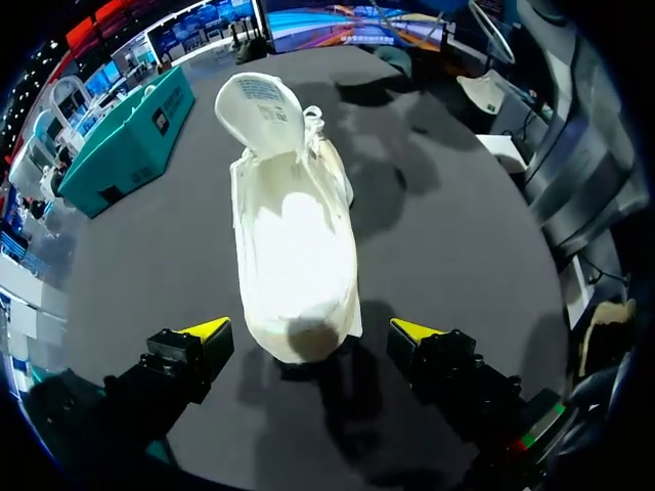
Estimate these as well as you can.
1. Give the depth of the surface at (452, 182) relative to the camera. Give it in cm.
25.6cm
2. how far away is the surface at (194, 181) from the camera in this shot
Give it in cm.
29.9cm
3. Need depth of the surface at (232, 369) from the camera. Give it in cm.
18.3cm
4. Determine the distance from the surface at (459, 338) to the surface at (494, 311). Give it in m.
0.190m
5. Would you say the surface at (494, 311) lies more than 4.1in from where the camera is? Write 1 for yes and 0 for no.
1
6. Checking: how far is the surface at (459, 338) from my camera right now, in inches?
2.6in
